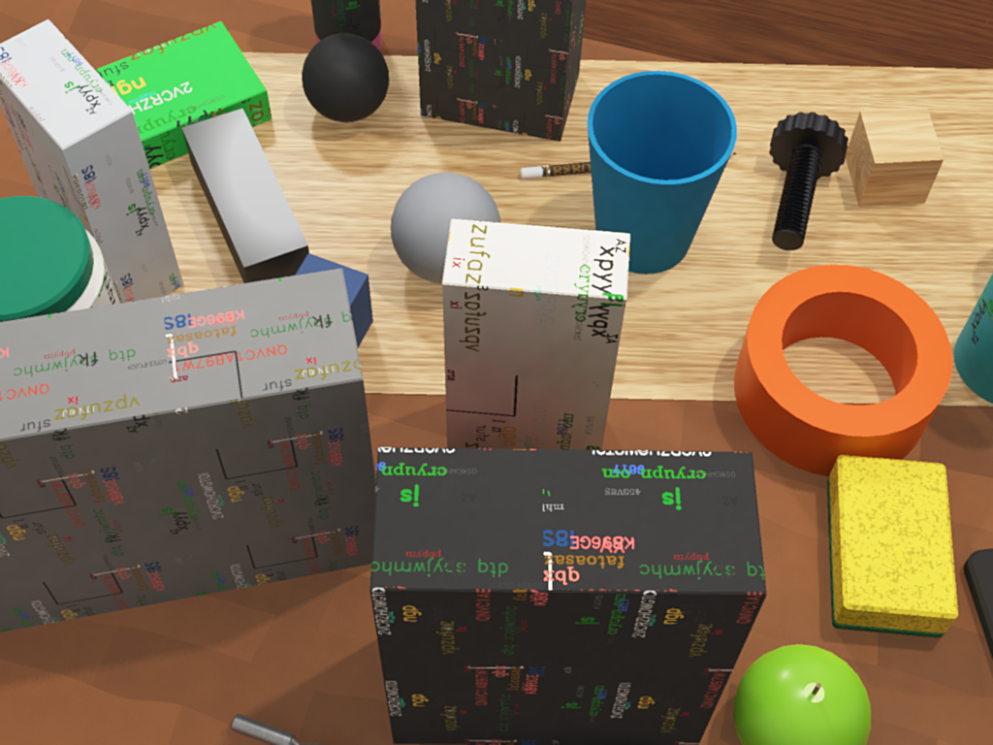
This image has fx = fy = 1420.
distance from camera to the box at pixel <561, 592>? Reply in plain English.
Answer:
Around 55.3 cm.
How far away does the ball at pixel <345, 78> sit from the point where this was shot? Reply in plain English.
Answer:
Its depth is about 89.3 cm.
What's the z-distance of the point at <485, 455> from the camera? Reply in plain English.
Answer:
The camera is 58.3 cm from the point at <485, 455>.
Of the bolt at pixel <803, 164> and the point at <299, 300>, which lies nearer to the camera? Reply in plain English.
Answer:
It looks like the point at <299, 300> is nearer.
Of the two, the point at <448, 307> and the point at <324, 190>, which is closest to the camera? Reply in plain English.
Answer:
The point at <448, 307>, I think.
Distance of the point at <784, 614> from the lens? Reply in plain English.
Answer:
The depth is 76.1 cm.
